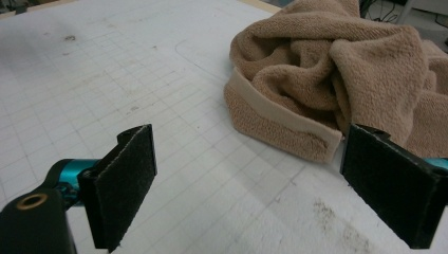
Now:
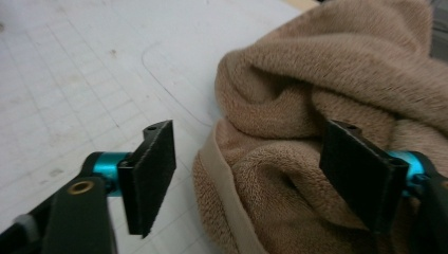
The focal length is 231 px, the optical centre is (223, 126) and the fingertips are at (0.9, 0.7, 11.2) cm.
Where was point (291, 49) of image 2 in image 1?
[275, 20]
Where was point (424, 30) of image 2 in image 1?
[354, 10]
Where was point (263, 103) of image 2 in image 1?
[262, 59]
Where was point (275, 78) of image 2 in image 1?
[268, 47]
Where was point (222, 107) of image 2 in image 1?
[236, 64]
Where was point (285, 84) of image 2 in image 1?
[274, 47]
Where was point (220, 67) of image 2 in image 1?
[232, 44]
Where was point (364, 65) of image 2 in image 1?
[313, 19]
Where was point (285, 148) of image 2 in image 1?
[277, 65]
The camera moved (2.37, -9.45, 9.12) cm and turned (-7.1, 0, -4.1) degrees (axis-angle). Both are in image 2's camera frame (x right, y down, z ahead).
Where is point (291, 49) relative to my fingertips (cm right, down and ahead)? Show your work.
Same point in image 1: (275, 20)
Lens distortion: small
With the camera's turn undone = (275, 20) rotated by (7.1, 0, 4.1) degrees = (288, -13)
Parallax in y = -13 - 49 = -62 px
Pixels from centre = -13 - 126 = -139 px
Depth = (focal length * move down - pixels from centre * move ahead) / parallax = (231 * (-9.45) - (-139) * 9.12) / (-62) = (-2182.95 - (-1267.68)) / (-62) = -915.27 / (-62) = 14.8 cm
Right of the camera = (x - centre x) * depth / focal length = (291 - 223) * 14.8 / 231 = 4.4 cm
Down from the camera = (y - centre y) * depth / focal length = (49 - 126) * 14.8 / 231 = -4.9 cm
Offset = (right, down, depth) - fingertips = (4.4, -4.9, 14.8) - (0.9, 0.7, 11.2) = (3.5, -5.6, 3.6) cm
Between the fingers? no
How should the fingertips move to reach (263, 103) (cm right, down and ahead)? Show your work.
Same point in image 1: (262, 59)
Lens distortion: small
With the camera's turn undone = (262, 59) rotated by (7.1, 0, 4.1) degrees = (270, 30)
Parallax in y = 30 - 103 = -73 px
Pixels from centre = 30 - 126 = -96 px
Depth = (focal length * move down - pixels from centre * move ahead) / parallax = (231 * (-9.45) - (-96) * 9.12) / (-73) = (-2182.95 - (-875.52)) / (-73) = -1307.43 / (-73) = 17.9 cm
Right of the camera = (x - centre x) * depth / focal length = (263 - 223) * 17.9 / 231 = 3.1 cm
Down from the camera = (y - centre y) * depth / focal length = (103 - 126) * 17.9 / 231 = -1.8 cm
Offset = (right, down, depth) - fingertips = (3.1, -1.8, 17.9) - (0.9, 0.7, 11.2) = (2.2, -2.5, 6.7) cm
Between the fingers? no
